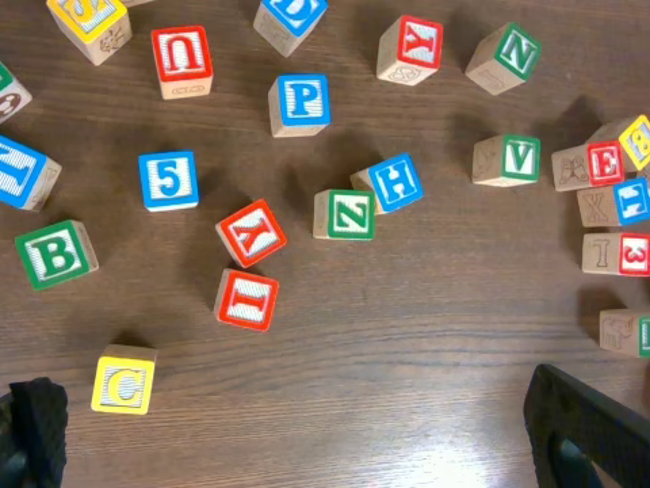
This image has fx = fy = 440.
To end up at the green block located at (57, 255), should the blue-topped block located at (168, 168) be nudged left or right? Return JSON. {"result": "left"}
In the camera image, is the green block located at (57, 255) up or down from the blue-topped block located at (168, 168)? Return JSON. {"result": "down"}
